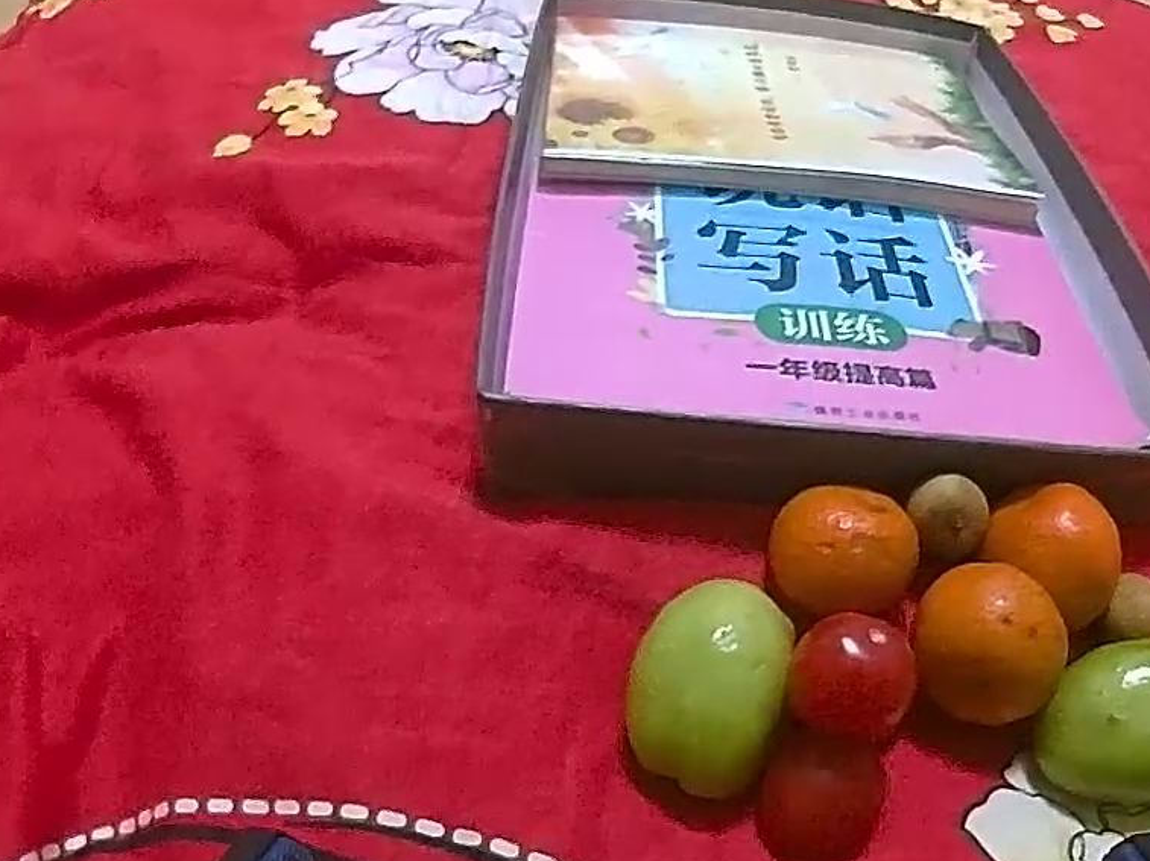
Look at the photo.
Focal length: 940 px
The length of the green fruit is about five centimetres.
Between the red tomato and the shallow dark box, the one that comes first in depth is the red tomato.
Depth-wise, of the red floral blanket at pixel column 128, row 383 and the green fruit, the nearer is the green fruit.
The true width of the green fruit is four centimetres.
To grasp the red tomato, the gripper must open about three centimetres.
